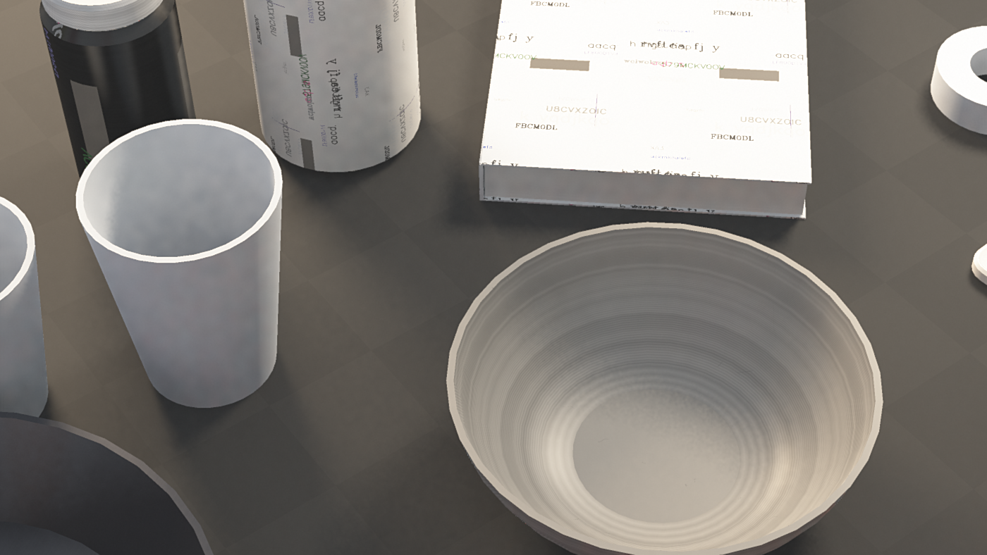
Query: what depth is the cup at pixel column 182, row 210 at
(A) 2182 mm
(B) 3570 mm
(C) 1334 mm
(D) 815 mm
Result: D
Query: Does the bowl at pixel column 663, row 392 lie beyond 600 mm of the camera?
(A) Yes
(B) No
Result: A
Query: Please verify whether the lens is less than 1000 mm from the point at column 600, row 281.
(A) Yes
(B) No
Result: A
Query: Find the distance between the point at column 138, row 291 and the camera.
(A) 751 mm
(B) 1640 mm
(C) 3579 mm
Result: A
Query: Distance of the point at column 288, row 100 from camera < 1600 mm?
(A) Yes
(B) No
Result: A
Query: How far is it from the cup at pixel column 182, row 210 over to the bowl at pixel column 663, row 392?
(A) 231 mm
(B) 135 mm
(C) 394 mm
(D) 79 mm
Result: A
